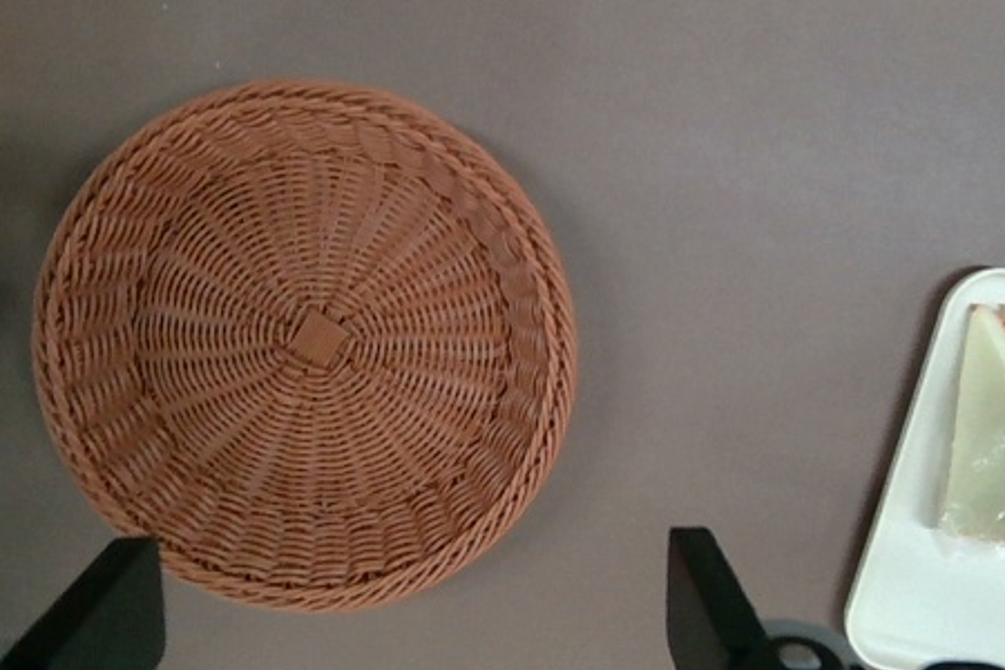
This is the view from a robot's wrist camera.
If I flick the round reddish-brown wicker basket at pixel x=304, y=324 sideways toward whichever left-or-right border of the image is closest, does it go left or right?
1: right 2: left
2
Suppose the photo fades out column by column, beginning on the right. Is the round reddish-brown wicker basket at pixel x=304, y=324 gone before the middle of the picture?
1: yes 2: no
2
